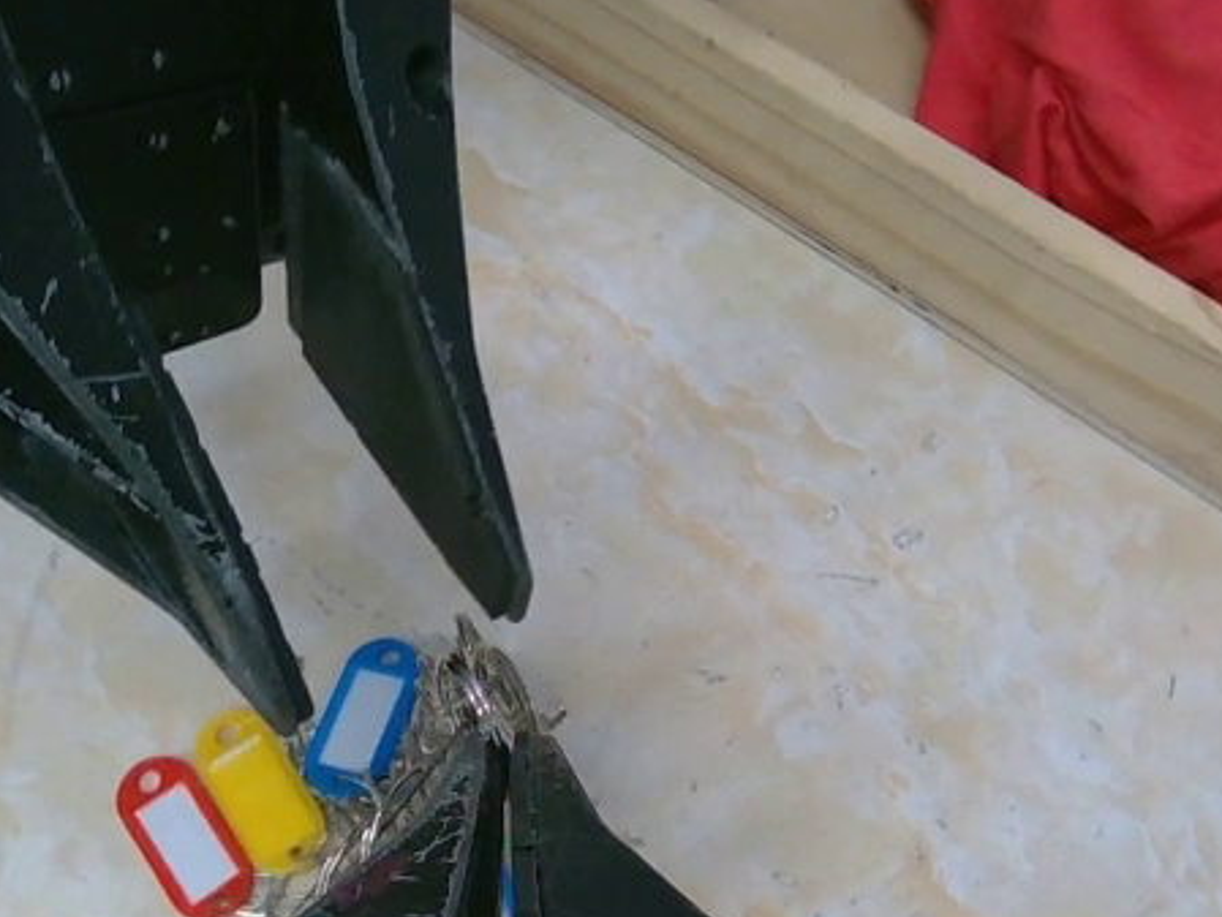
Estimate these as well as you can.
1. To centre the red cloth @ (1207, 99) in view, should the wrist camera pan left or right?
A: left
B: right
B
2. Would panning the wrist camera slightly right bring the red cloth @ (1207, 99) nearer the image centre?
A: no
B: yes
B
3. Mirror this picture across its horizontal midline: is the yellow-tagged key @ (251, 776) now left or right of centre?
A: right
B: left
B
